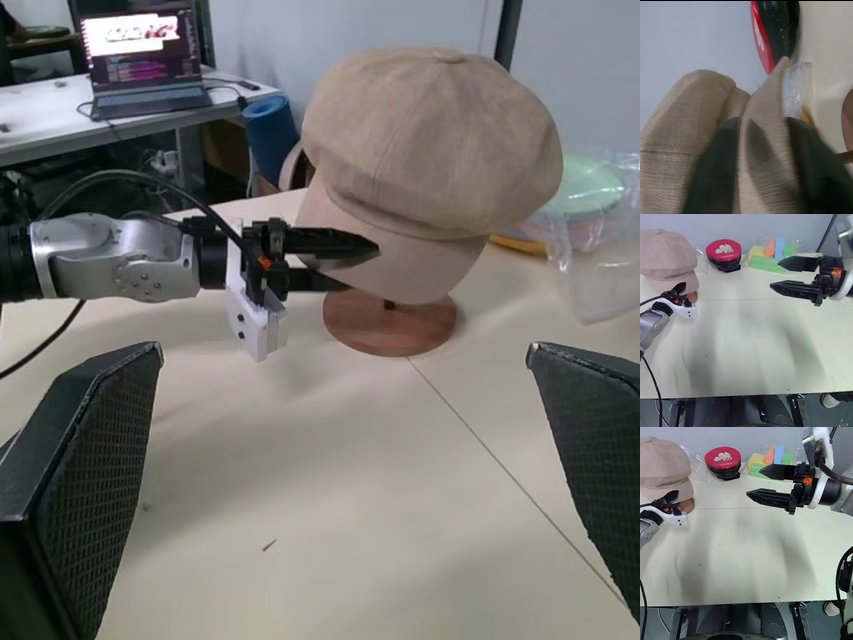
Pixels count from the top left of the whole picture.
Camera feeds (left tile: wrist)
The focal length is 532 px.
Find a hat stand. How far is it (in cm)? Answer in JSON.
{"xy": [388, 323], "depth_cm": 54.6}
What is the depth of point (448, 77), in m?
0.393
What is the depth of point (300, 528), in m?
0.373
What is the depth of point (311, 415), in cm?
45.9
